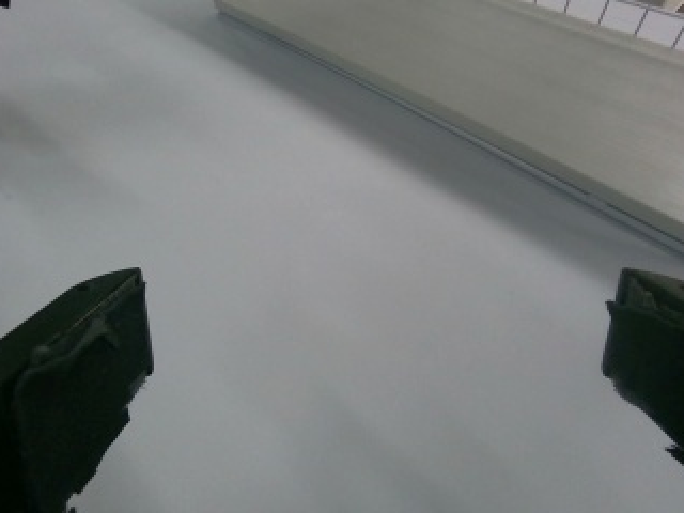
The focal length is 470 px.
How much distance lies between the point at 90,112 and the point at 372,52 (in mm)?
195

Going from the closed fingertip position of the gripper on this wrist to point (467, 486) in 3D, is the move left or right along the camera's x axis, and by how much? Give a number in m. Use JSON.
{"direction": "right", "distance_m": 0.036}

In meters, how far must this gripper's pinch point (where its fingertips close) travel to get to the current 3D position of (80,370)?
0.066

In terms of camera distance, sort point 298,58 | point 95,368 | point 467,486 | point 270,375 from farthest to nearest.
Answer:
point 298,58 > point 270,375 > point 467,486 > point 95,368

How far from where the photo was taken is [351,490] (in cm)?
16.2

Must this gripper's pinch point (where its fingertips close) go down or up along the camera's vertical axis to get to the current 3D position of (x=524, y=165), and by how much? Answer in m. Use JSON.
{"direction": "up", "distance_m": 0.056}

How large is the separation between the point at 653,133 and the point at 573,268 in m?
0.100

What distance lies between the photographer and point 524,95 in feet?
0.913

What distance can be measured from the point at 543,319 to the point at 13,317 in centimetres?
23.8

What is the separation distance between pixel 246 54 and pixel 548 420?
0.314 metres

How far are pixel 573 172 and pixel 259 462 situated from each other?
0.201 m

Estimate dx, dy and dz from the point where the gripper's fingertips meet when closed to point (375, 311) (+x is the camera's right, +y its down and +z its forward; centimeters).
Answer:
(0.8, 1.8, 9.4)

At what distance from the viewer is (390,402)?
0.181 m

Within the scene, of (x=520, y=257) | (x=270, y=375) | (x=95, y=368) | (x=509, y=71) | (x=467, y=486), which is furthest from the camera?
(x=509, y=71)

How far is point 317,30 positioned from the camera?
33.8 centimetres

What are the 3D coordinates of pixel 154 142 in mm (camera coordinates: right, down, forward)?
(-117, -71, 288)

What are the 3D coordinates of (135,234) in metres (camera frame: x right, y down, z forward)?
(-0.108, -0.012, 0.240)

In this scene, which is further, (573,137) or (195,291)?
(573,137)

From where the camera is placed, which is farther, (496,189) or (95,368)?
(496,189)

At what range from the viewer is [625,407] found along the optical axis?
17.6cm

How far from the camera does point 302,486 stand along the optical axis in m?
0.163

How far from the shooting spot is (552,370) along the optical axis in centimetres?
18.7

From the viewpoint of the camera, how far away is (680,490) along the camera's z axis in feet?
0.519

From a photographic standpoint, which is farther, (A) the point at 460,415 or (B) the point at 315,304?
(B) the point at 315,304

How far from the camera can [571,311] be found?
20.3 centimetres

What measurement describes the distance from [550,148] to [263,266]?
162 mm

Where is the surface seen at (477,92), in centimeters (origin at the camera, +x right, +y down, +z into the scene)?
(8.2, -9.9, 28.1)
